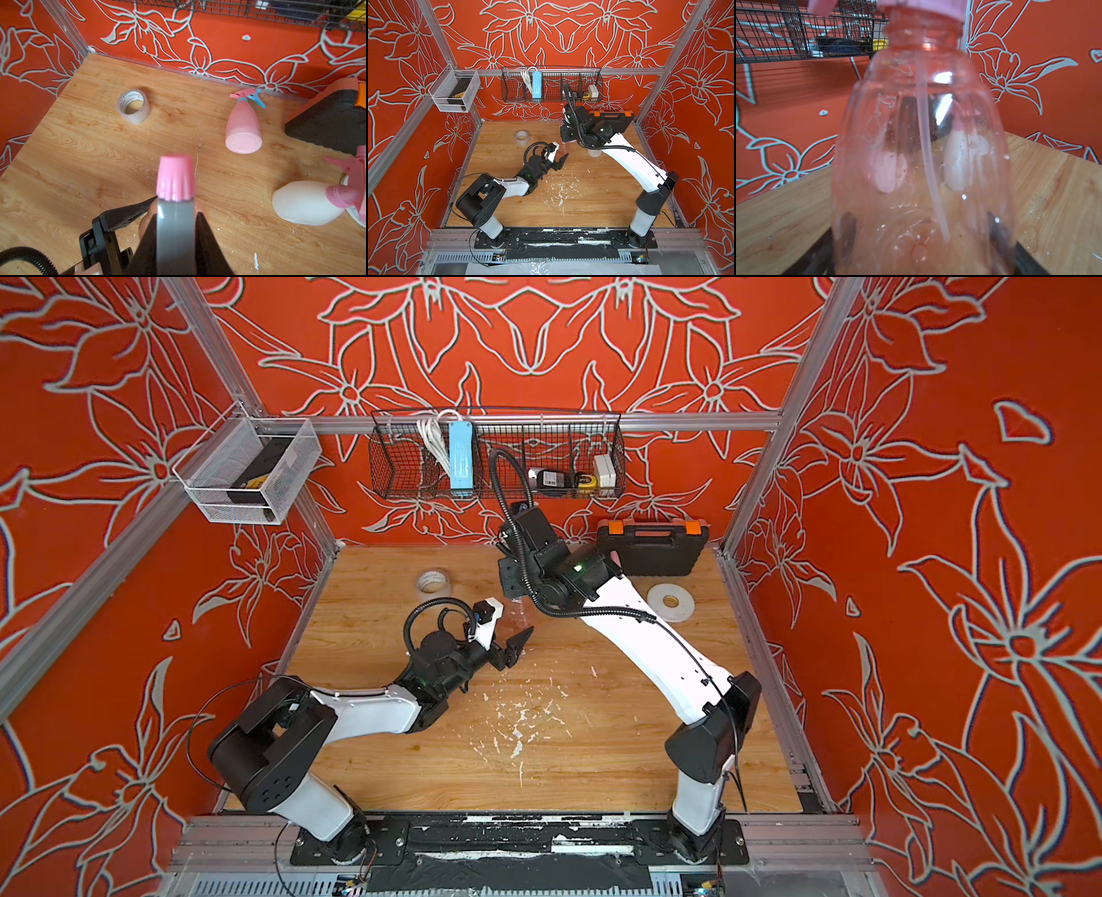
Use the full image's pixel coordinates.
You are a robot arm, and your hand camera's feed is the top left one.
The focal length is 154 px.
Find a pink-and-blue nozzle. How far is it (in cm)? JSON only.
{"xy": [250, 95], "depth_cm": 46.5}
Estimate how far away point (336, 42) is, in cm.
33.9
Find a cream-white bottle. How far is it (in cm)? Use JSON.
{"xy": [303, 202], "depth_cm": 27.7}
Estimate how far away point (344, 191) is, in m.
0.221
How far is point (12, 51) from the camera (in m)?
0.460
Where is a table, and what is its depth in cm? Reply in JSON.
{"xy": [82, 154], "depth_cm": 46.8}
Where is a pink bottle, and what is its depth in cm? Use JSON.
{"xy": [243, 129], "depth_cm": 35.3}
